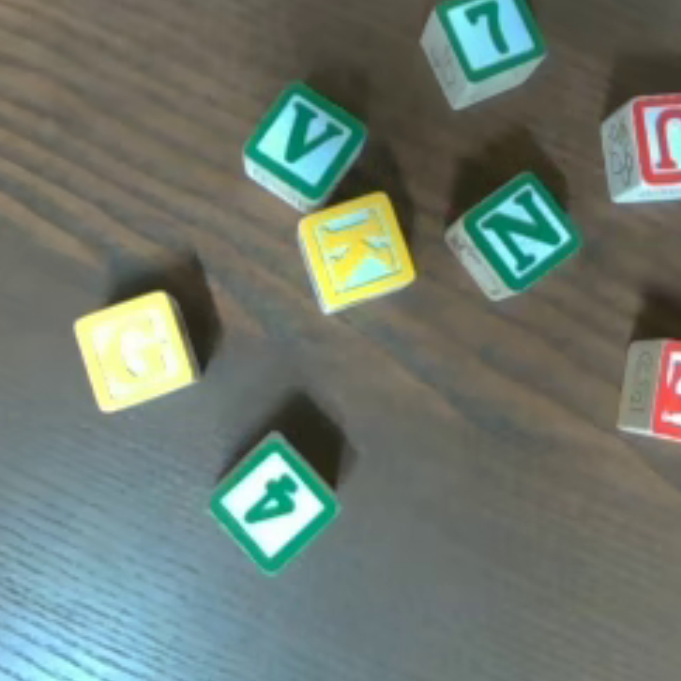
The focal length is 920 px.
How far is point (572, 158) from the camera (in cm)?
32.6
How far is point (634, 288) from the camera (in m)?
0.32
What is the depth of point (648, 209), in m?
0.32
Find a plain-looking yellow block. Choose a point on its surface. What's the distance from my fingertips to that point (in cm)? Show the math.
Where the fingertips would meet: at (298, 538), depth ≈ 9.5 cm
Plain-looking yellow block: at (128, 336), depth ≈ 28.2 cm
Ahead = object depth − fingertip depth = 28.2 − 9.5 = 18.7 cm
Right of the fingertips ≈ -5.4 cm
Down from the fingertips ≈ 0.4 cm
Straight-line distance = √(ahead² + right² + down²) = √(18.7² + (-5.4)² + 0.4²) = 19.5 cm
